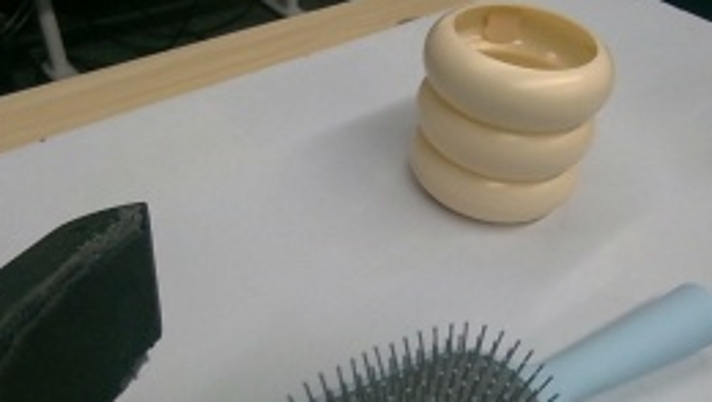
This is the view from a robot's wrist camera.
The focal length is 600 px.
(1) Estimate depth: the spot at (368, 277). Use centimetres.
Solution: ~31.0 centimeters
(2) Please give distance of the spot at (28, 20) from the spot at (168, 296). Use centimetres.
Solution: ~168.0 centimeters
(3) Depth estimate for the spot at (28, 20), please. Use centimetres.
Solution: ~166.5 centimeters
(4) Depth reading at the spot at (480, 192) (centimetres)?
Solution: ~32.6 centimeters
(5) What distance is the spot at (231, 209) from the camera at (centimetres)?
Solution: ~34.1 centimeters
